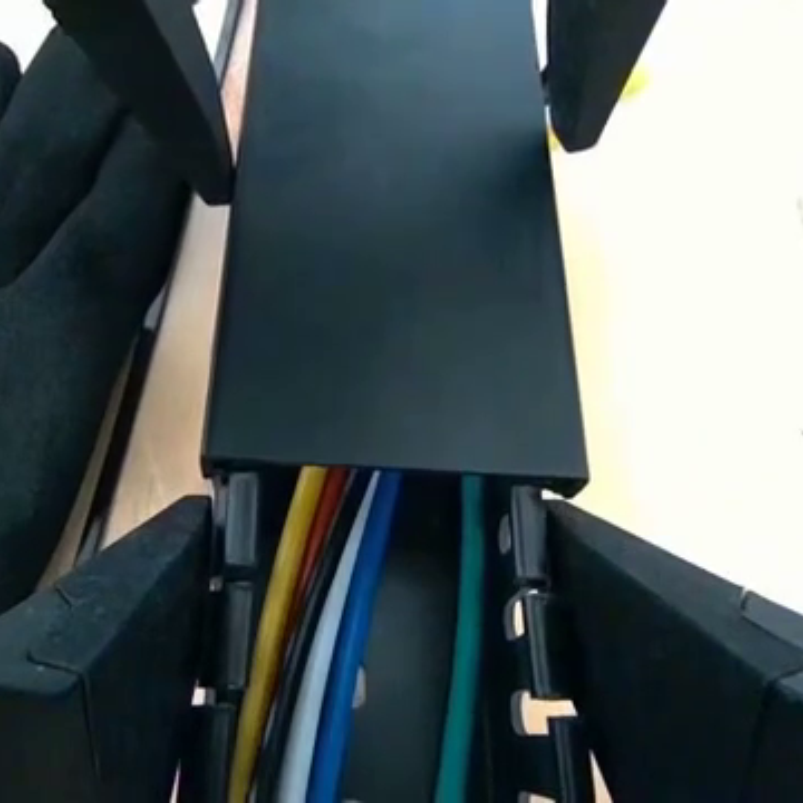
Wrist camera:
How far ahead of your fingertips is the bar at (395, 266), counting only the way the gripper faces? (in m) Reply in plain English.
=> Moving straight along its axis, the tool tip reaches the level of the bar at (395, 266) after 0.006 m.
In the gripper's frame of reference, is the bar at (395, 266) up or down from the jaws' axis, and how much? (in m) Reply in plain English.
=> The up/down offset of the bar at (395, 266) from the tool axis, in gripper coordinates, is 0.040 m up.
